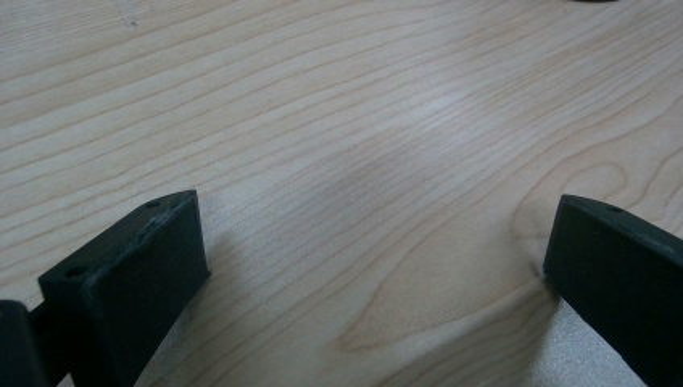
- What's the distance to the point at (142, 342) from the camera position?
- 2.5 in
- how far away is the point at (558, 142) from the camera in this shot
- 4.5 in
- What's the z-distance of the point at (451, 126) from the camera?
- 4.6 in
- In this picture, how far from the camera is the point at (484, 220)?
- 4.1 in
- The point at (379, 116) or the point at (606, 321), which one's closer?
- The point at (606, 321)
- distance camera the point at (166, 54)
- 5.1 in
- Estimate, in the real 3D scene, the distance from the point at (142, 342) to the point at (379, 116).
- 3.6 in
